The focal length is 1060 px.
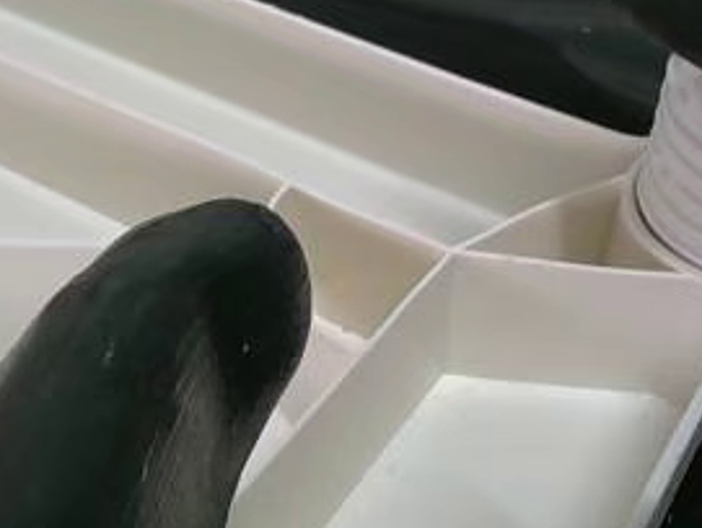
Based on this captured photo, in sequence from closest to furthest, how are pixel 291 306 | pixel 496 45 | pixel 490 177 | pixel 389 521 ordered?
pixel 291 306 → pixel 389 521 → pixel 490 177 → pixel 496 45

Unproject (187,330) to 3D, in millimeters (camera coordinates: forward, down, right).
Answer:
(78, 5, -11)

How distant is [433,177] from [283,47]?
0.172 ft

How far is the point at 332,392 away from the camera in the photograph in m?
0.18

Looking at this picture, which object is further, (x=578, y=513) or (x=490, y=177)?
(x=490, y=177)

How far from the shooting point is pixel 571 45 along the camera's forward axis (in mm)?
352

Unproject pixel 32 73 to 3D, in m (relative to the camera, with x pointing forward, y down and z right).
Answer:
(0.273, -0.048, -0.079)

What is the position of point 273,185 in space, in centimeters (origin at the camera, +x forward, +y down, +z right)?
(22.4, -1.7, -1.6)

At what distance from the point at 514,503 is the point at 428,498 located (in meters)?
0.02

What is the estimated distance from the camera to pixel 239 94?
0.967ft

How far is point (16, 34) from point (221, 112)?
0.233ft

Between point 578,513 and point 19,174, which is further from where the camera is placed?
point 19,174

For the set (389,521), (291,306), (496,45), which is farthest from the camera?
(496,45)

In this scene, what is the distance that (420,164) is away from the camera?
0.907 feet

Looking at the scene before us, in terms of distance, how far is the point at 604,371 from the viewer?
0.734 feet

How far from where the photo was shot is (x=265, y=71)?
0.940 feet

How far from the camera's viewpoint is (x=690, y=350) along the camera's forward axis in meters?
0.22

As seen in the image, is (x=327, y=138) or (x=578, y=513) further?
(x=327, y=138)

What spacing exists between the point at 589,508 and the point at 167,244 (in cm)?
14.1

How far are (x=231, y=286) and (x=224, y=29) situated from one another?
0.695 ft

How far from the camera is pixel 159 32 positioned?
299 mm

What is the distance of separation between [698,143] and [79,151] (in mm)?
155

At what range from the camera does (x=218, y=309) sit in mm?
84
